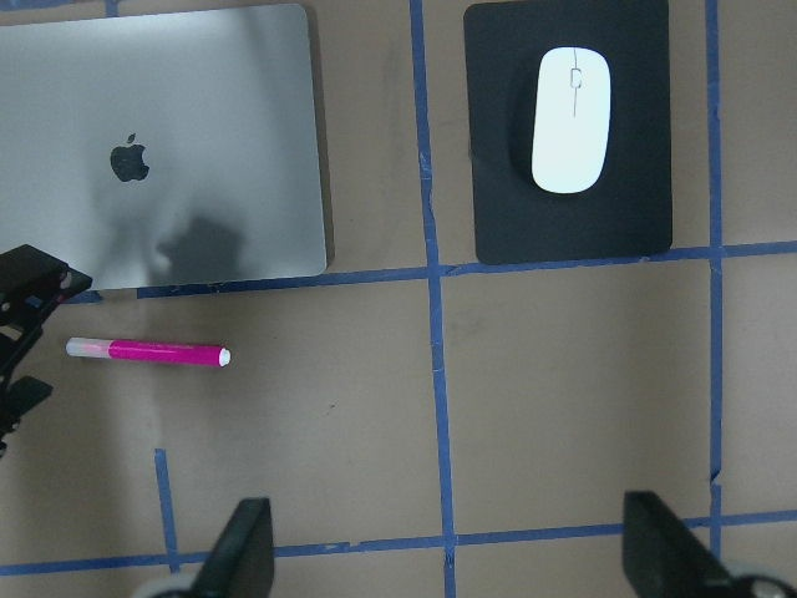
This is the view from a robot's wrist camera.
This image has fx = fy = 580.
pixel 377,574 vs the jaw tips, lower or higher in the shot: lower
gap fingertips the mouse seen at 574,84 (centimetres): 38
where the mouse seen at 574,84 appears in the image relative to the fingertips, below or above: above
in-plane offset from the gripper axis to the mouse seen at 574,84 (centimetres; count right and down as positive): (12, -19)
